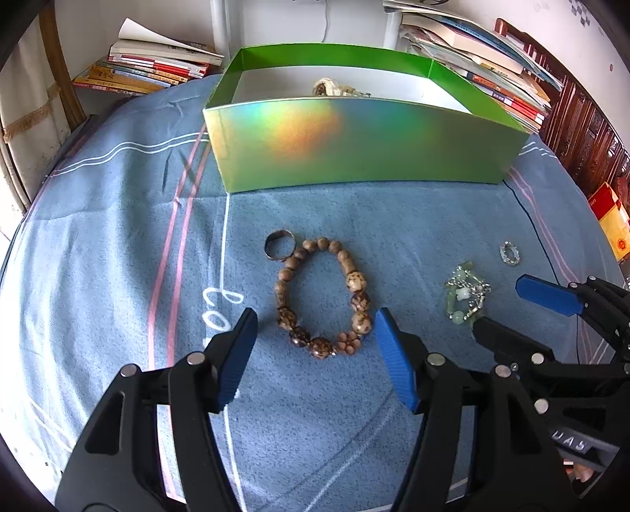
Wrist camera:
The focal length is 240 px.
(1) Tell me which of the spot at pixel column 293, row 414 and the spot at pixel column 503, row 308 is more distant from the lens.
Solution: The spot at pixel column 503, row 308.
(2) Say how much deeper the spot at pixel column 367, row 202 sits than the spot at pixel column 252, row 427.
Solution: 8.0 centimetres.
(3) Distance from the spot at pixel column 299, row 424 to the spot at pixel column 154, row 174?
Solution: 23.5 centimetres.
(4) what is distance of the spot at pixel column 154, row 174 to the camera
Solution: 18.8 centimetres.
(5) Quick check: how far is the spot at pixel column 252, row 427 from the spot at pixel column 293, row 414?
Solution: 2.2 centimetres.
